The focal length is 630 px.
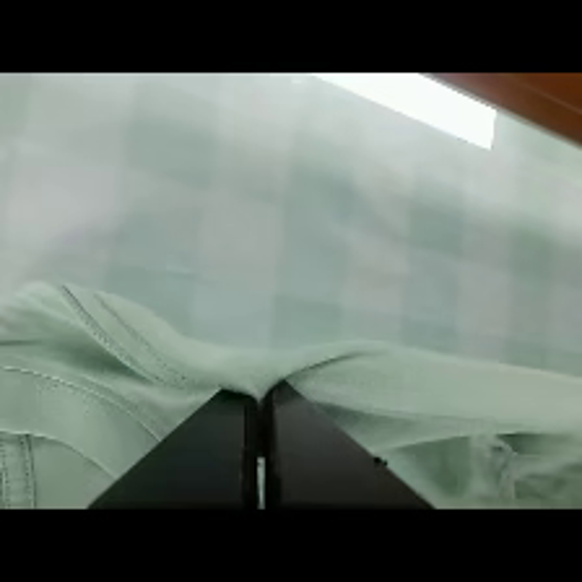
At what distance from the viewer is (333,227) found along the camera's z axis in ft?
1.03

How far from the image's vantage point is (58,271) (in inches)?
9.80

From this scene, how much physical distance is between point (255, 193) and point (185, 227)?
40 millimetres

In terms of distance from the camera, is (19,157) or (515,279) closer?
(19,157)

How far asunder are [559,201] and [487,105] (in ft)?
0.27

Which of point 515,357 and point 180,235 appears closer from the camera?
point 180,235

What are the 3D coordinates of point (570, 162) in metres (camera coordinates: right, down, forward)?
(0.195, -0.091, 0.408)

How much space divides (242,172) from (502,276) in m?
0.17

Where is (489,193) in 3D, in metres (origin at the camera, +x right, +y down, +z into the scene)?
(0.129, -0.064, 0.369)

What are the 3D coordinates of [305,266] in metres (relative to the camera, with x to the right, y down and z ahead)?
(0.017, -0.017, 0.304)

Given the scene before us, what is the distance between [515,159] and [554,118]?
0.05 metres

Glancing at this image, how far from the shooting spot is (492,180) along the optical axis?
1.219 feet

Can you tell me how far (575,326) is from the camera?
1.304 feet

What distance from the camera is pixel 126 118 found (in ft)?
0.87

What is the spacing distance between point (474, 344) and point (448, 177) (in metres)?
0.10

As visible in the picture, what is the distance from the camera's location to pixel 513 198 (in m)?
0.38

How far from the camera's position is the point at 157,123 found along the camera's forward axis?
27.2cm

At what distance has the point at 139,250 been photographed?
0.871ft

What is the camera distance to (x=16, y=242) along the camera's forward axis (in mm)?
242

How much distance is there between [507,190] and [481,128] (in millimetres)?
41
